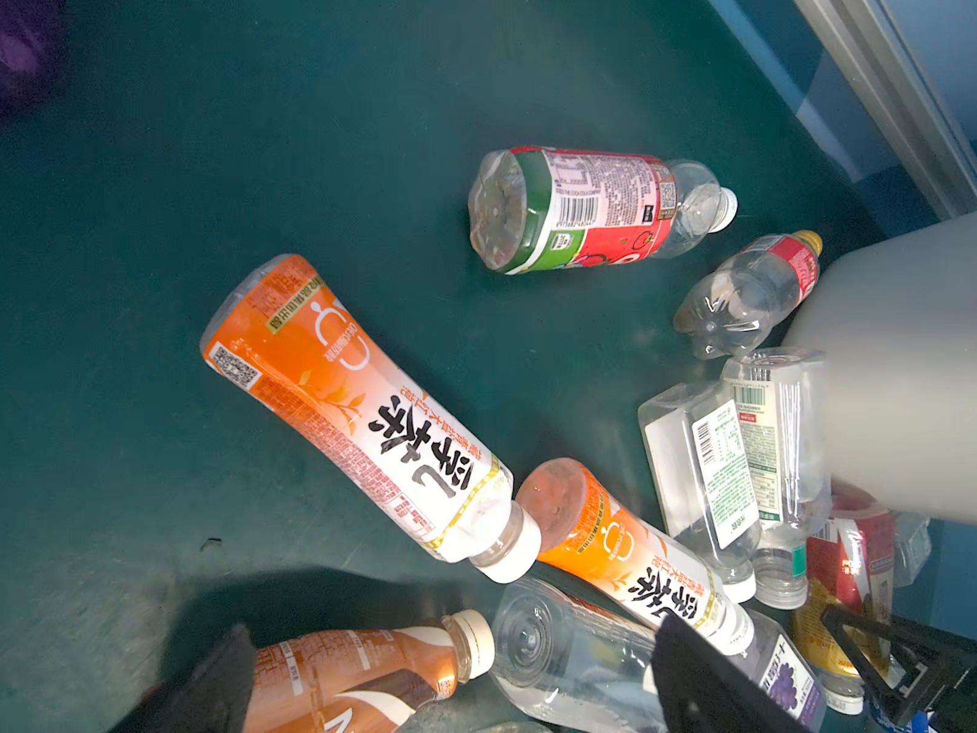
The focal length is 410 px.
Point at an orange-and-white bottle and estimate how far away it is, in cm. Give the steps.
Position in the image: (353, 413)
Opposite edges: (232, 292), (506, 526)
Apparent size = √((506 − 232)² + (526 − 292)²) = 360 px
True size ≈ 15.8 cm
Distance from the camera = focal length × true size ÷ apparent size = 410 × 15.8 ÷ 360 = 18.0 cm
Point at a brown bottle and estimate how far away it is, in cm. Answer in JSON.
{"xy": [353, 672], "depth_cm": 18.3}
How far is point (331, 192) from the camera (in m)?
0.219
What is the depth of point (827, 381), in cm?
34.4
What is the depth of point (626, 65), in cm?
31.1
